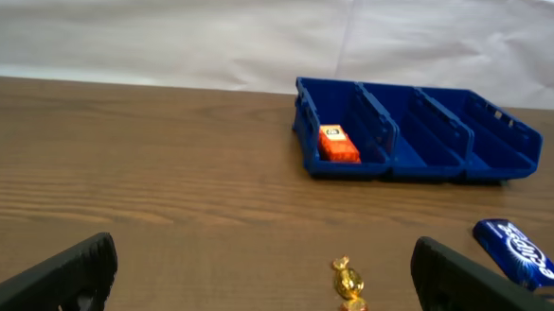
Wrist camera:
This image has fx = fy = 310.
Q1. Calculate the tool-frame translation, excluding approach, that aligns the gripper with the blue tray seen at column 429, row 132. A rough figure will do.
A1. Go 23 cm right and 11 cm down.

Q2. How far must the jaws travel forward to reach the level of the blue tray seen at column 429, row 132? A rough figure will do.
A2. Approximately 35 cm.

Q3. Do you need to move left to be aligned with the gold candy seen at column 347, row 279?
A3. No

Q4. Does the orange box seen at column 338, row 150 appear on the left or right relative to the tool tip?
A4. Right for the orange box seen at column 338, row 150.

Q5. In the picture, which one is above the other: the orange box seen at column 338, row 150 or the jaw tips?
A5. The orange box seen at column 338, row 150 appears above the jaw tips in the picture.

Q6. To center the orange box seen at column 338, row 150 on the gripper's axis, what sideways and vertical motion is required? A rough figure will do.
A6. Shift 8 cm right and 11 cm down.

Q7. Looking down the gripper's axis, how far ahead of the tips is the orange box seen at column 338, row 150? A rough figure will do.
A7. 27 cm more.

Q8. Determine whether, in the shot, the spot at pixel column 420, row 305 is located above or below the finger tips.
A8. The spot at pixel column 420, row 305 appears below the finger tips in the shot.

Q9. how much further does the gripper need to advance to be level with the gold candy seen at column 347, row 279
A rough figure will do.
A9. About 12 cm along the axis.

